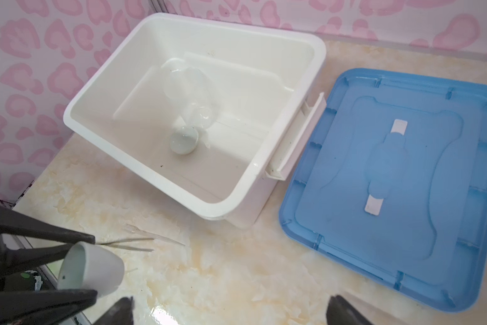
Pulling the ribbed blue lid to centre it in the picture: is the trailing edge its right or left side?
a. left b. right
b.
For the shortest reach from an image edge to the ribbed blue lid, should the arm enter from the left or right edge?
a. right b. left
a.
